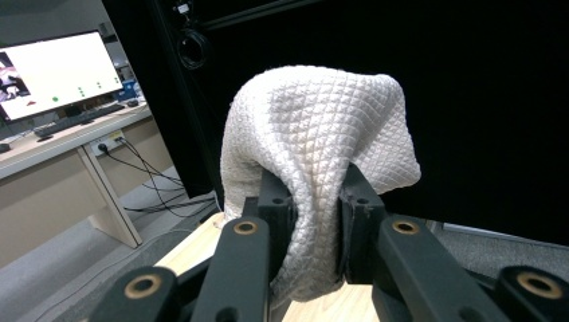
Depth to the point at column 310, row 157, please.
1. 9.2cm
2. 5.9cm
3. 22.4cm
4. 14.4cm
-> 1
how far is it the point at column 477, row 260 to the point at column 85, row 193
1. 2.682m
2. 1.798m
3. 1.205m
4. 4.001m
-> 2
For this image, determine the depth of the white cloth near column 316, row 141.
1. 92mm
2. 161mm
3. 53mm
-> 1
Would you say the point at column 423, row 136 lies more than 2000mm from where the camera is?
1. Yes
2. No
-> 2
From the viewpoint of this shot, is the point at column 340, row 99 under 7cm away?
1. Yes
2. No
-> 2
